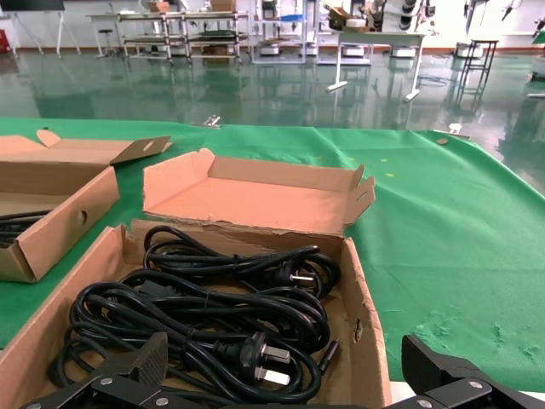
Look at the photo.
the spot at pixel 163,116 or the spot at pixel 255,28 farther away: the spot at pixel 255,28
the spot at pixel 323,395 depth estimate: 0.8 ft
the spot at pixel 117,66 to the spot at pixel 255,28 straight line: 7.2 ft
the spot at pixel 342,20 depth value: 10.8 ft
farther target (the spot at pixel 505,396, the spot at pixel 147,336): the spot at pixel 147,336
